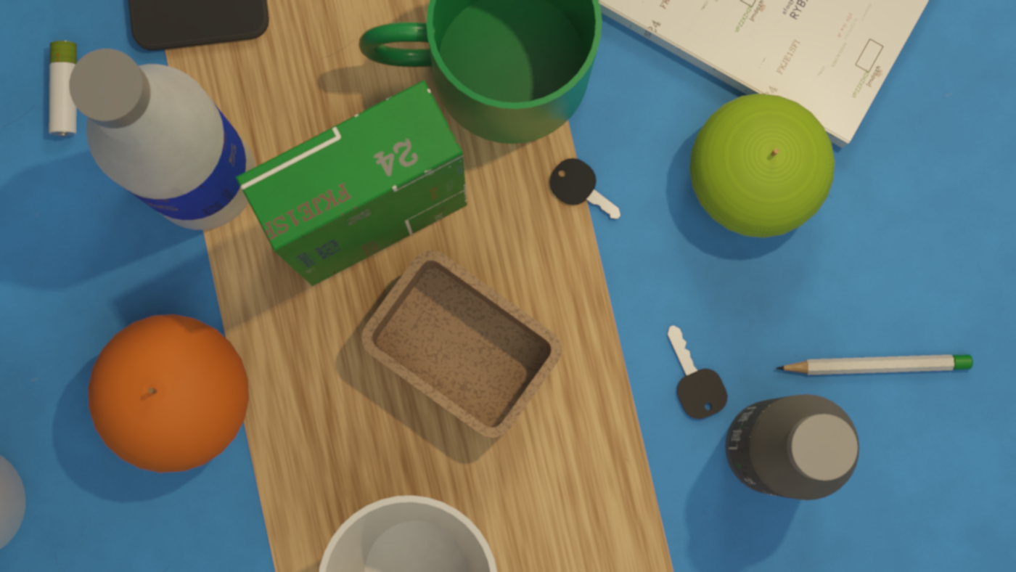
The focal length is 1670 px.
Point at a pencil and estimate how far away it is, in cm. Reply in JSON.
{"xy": [882, 364], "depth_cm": 90.2}
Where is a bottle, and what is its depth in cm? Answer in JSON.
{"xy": [161, 139], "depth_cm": 73.9}
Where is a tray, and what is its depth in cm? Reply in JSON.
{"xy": [461, 343], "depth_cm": 90.4}
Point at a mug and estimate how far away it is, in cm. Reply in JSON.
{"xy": [500, 61], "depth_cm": 91.8}
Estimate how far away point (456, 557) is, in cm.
89.2
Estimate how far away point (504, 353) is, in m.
0.904
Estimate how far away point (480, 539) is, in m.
0.803
